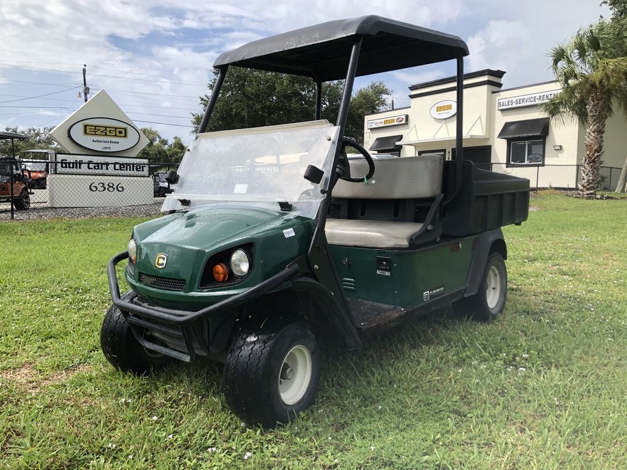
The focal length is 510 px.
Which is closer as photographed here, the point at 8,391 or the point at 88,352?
the point at 8,391

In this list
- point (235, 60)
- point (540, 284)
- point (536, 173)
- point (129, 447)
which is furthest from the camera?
point (536, 173)

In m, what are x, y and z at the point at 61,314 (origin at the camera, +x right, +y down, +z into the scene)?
(-2.17, 0.68, 4.42)

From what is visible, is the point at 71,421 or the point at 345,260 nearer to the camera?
the point at 71,421

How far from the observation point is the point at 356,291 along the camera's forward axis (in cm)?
355

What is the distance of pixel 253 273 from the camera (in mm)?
2473

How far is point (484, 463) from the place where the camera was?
7.57ft

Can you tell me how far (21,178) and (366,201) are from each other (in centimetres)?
1283

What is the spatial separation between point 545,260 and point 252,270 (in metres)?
5.67

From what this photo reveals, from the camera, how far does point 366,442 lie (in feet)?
8.20

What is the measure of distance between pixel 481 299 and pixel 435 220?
0.95 m

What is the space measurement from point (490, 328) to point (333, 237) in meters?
1.54

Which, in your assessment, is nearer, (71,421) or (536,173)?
(71,421)

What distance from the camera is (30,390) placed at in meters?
3.10

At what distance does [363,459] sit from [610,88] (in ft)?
61.6

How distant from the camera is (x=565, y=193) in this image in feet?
66.4

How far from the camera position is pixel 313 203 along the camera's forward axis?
2.80m

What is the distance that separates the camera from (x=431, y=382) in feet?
10.3

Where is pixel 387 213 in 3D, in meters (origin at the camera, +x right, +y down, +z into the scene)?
(0.63, -0.18, 4.31)

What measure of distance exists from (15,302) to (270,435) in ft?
11.1

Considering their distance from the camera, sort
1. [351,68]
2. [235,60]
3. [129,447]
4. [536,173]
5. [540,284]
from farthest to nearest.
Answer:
1. [536,173]
2. [540,284]
3. [235,60]
4. [351,68]
5. [129,447]

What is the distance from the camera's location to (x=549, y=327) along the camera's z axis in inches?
163

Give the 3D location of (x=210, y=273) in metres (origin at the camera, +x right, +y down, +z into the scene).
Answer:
(-0.50, 0.19, 2.50)
